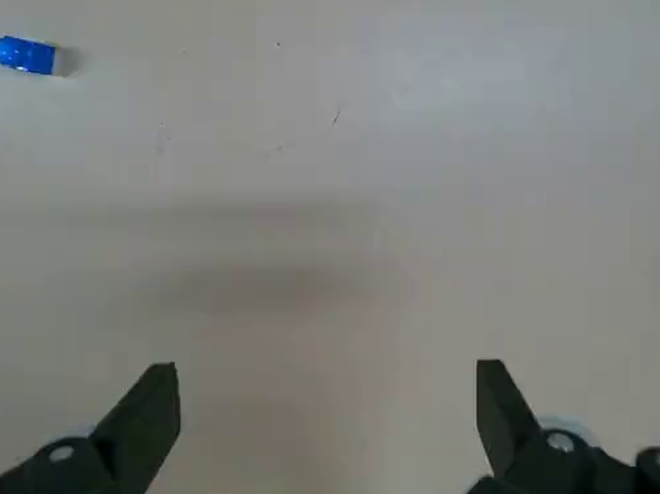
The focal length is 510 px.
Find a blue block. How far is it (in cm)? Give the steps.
Position in the image: (26, 54)
Opposite edges: (21, 70), (27, 39)
Size in pixels = √((27 - 21)² + (70 - 39)²) = 32 px
Actual size ≈ 3.1 cm
Distance = focal length · actual size / size in pixels = 510 · 3.1 / 32 = 49.4 cm
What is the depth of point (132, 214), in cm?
57.0
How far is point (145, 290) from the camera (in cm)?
57.9
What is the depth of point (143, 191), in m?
0.567
